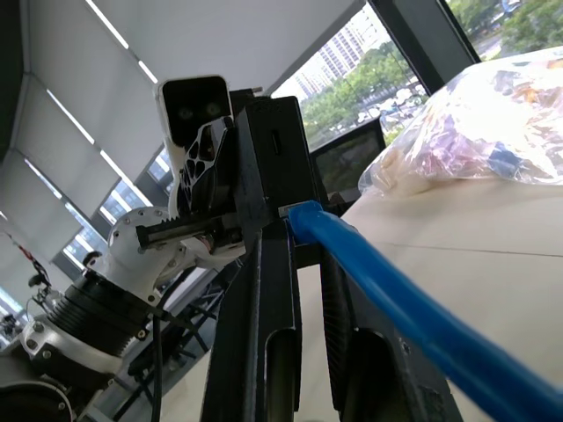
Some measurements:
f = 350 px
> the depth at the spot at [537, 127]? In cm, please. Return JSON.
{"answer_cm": 38.1}
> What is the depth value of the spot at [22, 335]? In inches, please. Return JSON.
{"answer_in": 8.7}
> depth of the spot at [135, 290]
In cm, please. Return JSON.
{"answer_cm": 23.2}
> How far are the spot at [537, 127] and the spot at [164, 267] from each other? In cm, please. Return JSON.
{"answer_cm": 41.6}
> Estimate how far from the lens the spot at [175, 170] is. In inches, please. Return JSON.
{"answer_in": 7.9}
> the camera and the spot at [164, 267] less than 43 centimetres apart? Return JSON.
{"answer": true}
